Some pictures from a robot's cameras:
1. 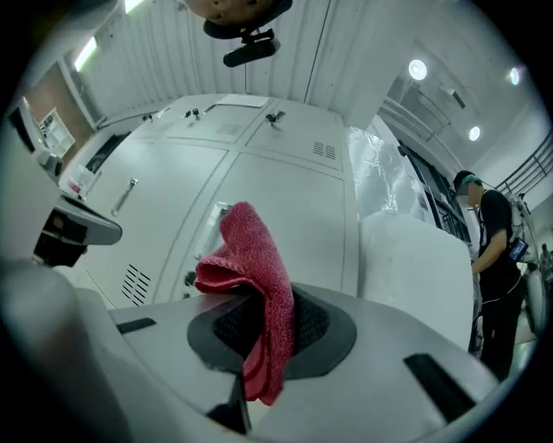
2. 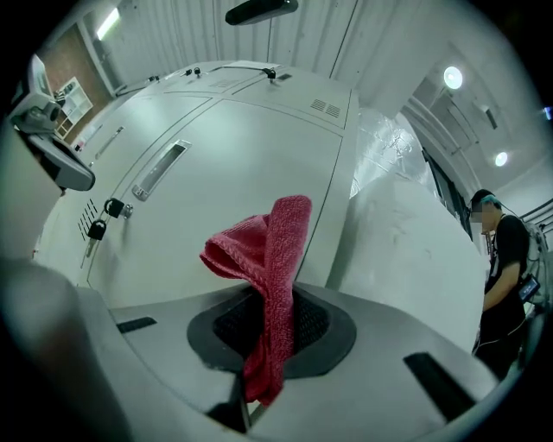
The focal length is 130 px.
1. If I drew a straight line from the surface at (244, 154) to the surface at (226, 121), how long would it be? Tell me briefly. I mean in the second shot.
approx 0.091 m
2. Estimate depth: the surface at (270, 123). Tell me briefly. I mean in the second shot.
Close to 0.191 m.
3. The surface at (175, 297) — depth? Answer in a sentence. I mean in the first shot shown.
I'd say 0.152 m.
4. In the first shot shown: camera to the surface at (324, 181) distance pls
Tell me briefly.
About 0.285 m from the camera.
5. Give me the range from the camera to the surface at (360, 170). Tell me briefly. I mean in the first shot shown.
0.433 m from the camera.
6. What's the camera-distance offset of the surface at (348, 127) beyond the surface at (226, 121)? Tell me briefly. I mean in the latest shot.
by 0.036 m
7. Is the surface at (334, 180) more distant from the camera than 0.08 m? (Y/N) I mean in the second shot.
Y
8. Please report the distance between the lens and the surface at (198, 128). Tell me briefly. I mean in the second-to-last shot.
Somewhere near 0.342 m.
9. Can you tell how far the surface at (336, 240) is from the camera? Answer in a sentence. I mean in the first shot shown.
I'd estimate 0.223 m.
